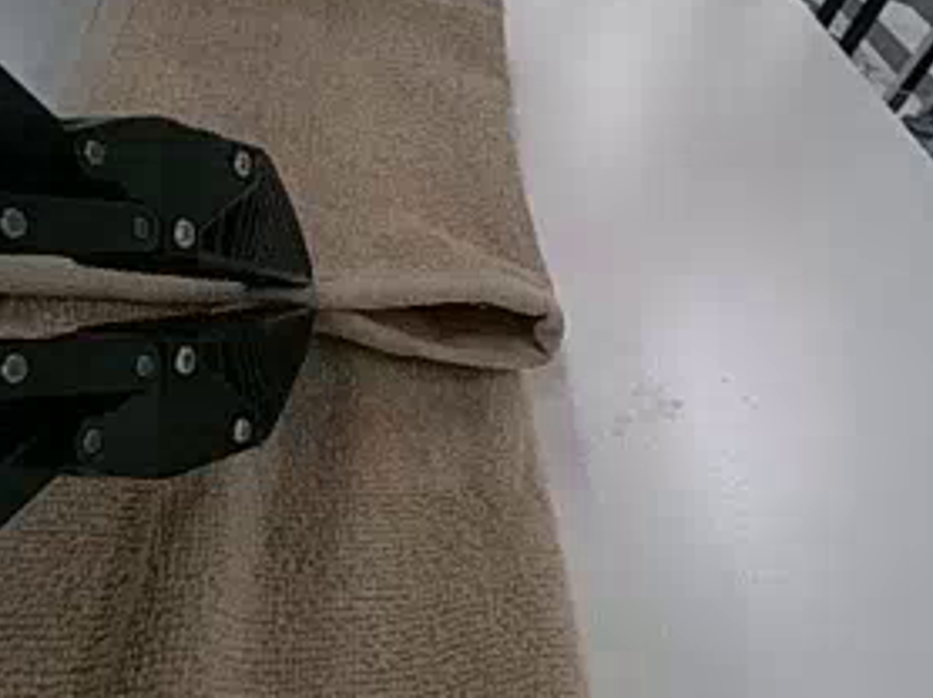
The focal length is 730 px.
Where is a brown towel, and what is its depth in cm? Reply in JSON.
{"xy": [303, 35], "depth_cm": 30.3}
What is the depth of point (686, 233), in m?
0.340
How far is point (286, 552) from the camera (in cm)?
17.2
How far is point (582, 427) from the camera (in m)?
0.237
